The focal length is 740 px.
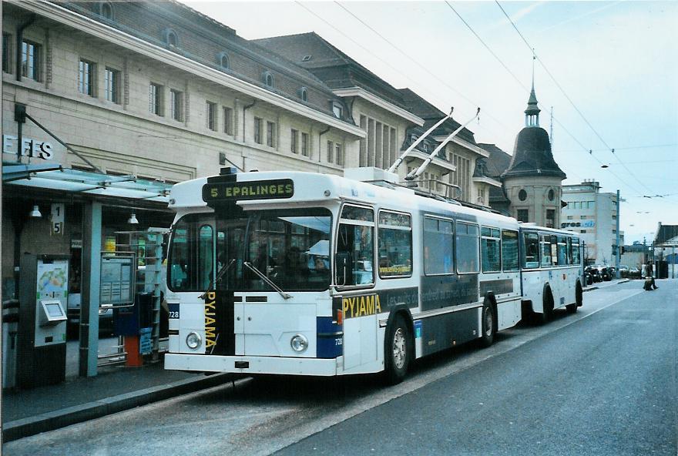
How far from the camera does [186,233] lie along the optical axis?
9.52 m

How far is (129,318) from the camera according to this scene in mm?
11633

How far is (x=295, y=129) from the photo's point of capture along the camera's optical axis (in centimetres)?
3391

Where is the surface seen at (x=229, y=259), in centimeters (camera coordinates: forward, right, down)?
(912, -135, 40)

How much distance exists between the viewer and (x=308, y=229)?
8.84m

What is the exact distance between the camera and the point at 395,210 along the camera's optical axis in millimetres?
10617

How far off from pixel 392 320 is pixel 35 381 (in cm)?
477

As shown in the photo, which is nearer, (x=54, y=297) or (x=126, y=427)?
(x=126, y=427)

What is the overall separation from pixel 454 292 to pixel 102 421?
22.6 feet

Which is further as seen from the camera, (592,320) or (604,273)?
(604,273)

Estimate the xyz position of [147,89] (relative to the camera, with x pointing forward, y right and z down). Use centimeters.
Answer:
(2456, -639, -462)

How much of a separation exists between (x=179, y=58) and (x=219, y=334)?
17809 mm

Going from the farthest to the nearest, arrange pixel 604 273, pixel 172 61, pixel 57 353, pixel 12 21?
pixel 604 273
pixel 172 61
pixel 12 21
pixel 57 353

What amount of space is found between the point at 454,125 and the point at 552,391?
5051 centimetres

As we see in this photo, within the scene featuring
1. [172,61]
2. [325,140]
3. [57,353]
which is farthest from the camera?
[325,140]

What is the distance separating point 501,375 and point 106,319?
33.2ft

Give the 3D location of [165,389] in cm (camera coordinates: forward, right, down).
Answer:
(943, -223, 207)

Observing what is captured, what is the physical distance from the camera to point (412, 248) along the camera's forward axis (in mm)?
11133

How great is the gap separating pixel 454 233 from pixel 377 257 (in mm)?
3750

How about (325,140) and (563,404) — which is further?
(325,140)

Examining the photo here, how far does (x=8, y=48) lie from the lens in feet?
63.9

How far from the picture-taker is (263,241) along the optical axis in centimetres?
897

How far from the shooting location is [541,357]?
13.1 m
